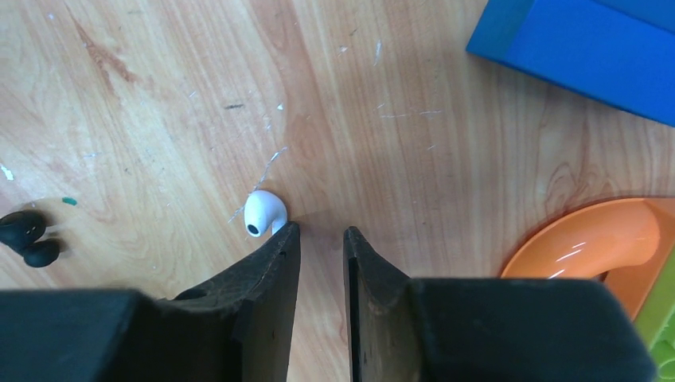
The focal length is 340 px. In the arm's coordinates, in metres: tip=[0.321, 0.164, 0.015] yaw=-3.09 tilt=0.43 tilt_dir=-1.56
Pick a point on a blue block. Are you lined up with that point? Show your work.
Blue block: pixel (594, 45)
Where the gripper would land: (320, 228)
Offset right in the image: about 0.072 m
Offset up in the image: about 0.075 m
Image right, in the arm's axes = (cos(yaw), sin(yaw)) = (cos(-3.09), sin(-3.09)) = (-0.999, -0.052)
Image up, in the arm's axes = (-sin(yaw), cos(yaw)) = (0.052, -0.999)
Move = offset right * image right + offset up * image up = 0.072 * (-0.999, -0.052) + 0.075 * (0.052, -0.999) = (-0.068, -0.079) m
Target = tip + move = (0.321, 0.164) + (-0.068, -0.079) = (0.253, 0.085) m
Length of the move = sqrt((-0.068)^2 + (-0.079)^2) = 0.104 m
Lined up (within 0.02 m)? 0.104 >= 0.02, so no
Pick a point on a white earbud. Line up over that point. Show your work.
White earbud: pixel (266, 214)
Where the gripper would land: (320, 228)
Offset right in the image: about -0.022 m
Offset up in the image: about 0.011 m
Image right, in the arm's axes = (cos(yaw), sin(yaw)) = (cos(-3.09), sin(-3.09)) = (-0.999, -0.052)
Image up, in the arm's axes = (-sin(yaw), cos(yaw)) = (0.052, -0.999)
Move = offset right * image right + offset up * image up = -0.022 * (-0.999, -0.052) + 0.011 * (0.052, -0.999) = (0.023, -0.010) m
Target = tip + move = (0.321, 0.164) + (0.023, -0.010) = (0.344, 0.154) m
Length of the move = sqrt(0.023^2 + (-0.010)^2) = 0.025 m
Lined up before moving (within 0.02 m)? 0.025 >= 0.02, so no
